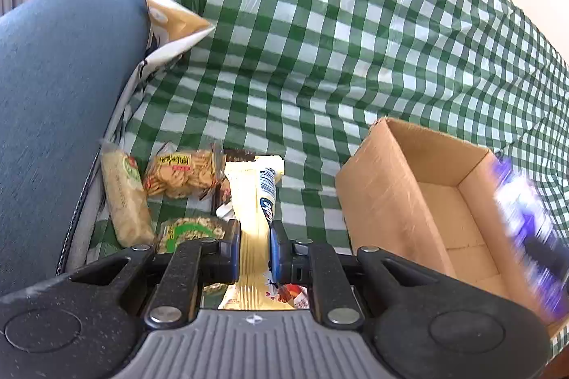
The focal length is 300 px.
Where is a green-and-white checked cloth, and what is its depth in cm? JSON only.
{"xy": [346, 25], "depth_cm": 51.1}
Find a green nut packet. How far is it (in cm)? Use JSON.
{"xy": [191, 229], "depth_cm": 28.8}
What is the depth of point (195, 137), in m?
0.407
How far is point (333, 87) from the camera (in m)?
0.557
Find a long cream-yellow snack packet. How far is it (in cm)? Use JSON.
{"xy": [248, 196], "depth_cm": 14.9}
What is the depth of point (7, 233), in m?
0.132
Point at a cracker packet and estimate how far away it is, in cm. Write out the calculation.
Location: (183, 175)
Edge pixels: (182, 197), (183, 149)
Apparent span = √((183 − 182)² + (197 − 149)²) = 48 px
Physical span ≈ 5.5 cm
Distance = focal length × physical span ÷ apparent span = 300 × 5.5 ÷ 48 = 34.4 cm
